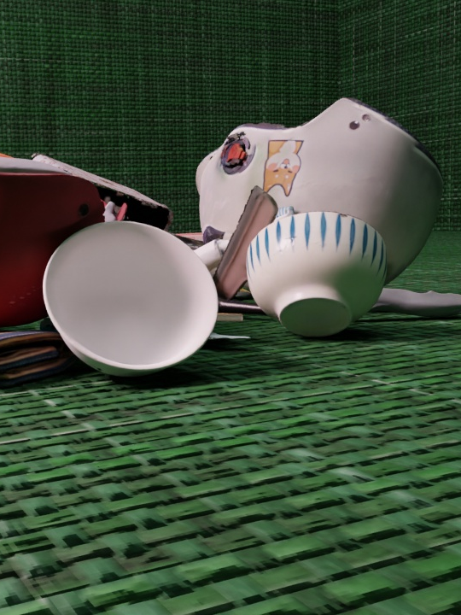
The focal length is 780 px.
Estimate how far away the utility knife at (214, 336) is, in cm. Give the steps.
Edges: (40, 322), (241, 339)
True size across the line of sight ≈ 17.1 cm
Size in pixels = √((241 − 40)² + (339 − 322)²) = 202 px
Distance from the camera = focal length × true size ÷ size in pixels = 780 × 17.1 ÷ 202 = 66.0 cm
